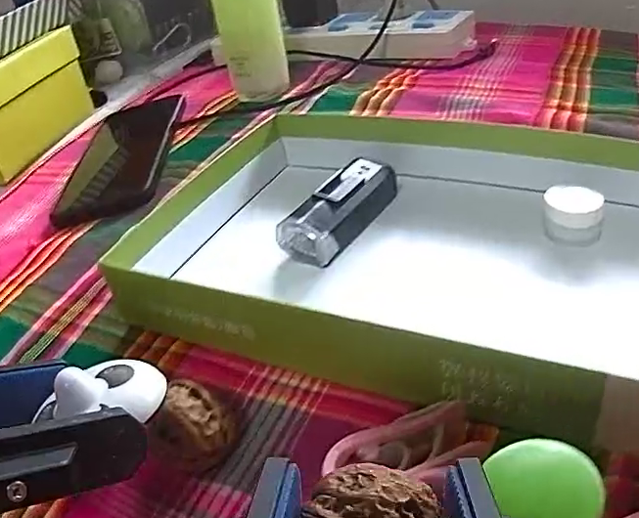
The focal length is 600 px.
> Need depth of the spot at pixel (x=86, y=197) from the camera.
The depth of the spot at pixel (x=86, y=197) is 375 millimetres.
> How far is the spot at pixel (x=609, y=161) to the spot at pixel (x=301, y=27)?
The distance separating the spot at pixel (x=609, y=161) and the spot at pixel (x=301, y=27) is roughly 379 millimetres.
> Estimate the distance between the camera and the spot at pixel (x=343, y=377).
The distance from the camera to the spot at pixel (x=343, y=377) is 206 millimetres.
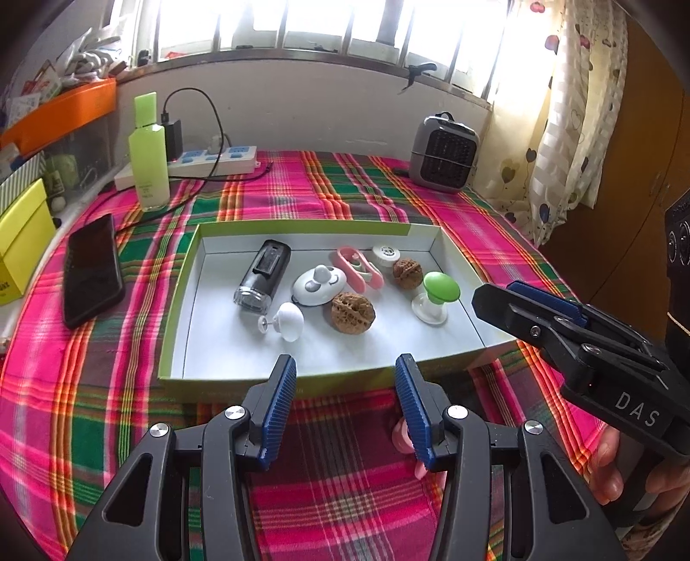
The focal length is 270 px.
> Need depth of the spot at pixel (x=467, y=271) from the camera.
The depth of the spot at pixel (x=467, y=271) is 228 millimetres.
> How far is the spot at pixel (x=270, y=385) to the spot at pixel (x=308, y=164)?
The distance separating the spot at pixel (x=270, y=385) and the spot at pixel (x=308, y=164) is roughly 420 millimetres.
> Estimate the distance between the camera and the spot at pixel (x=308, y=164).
The distance from the camera to the spot at pixel (x=308, y=164) is 421 millimetres.
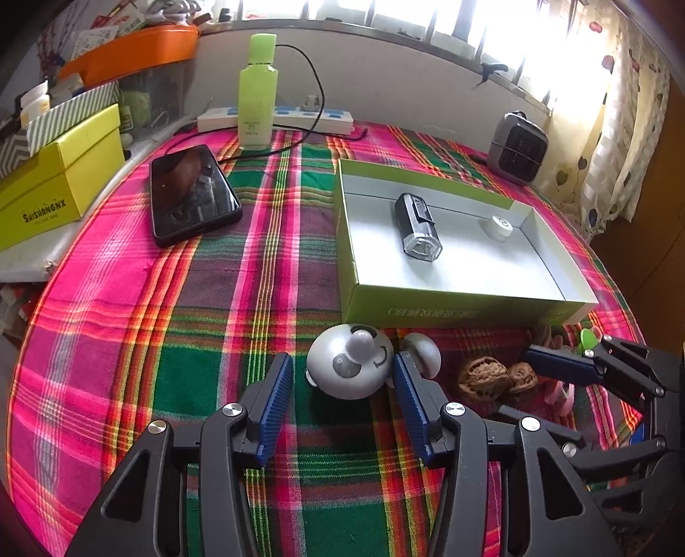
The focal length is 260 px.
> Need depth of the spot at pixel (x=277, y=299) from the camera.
The depth of the spot at pixel (x=277, y=299) is 151 millimetres.
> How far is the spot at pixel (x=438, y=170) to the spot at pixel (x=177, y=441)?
The distance separating the spot at pixel (x=438, y=170) and the spot at pixel (x=177, y=441) is roughly 396 millimetres.
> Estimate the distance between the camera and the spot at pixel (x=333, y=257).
The distance from the camera to the spot at pixel (x=333, y=257) is 180 millimetres.
